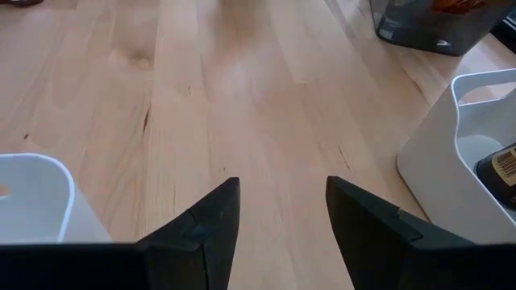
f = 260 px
Operator: Project the fingertip-to-white tray at pixel (x=464, y=131) vector onto the approach axis: how long is it?
Robot: Roughly 133 millimetres
Operator: Is the target, the white tray at pixel (x=464, y=131), left or right of where the fingers are?
Robot: Right
